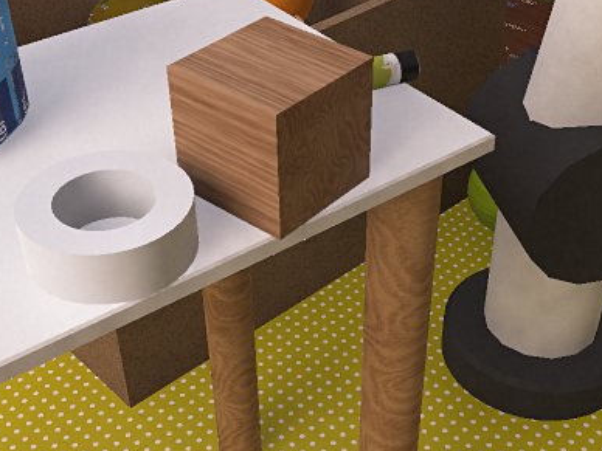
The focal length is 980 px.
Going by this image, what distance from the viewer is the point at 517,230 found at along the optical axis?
573 mm

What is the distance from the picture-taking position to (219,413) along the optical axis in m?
0.599

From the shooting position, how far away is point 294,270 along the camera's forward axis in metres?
0.726

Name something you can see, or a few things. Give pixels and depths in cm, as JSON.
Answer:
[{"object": "cube", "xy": [272, 123], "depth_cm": 28.5}]

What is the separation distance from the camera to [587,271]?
0.582 meters

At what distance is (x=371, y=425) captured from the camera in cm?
43.8

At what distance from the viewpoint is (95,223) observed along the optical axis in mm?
319

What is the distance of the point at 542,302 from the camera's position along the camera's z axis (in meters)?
0.623

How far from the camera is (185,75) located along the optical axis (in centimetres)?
30.2

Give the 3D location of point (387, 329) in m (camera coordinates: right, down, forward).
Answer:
(0.035, 0.043, 0.398)
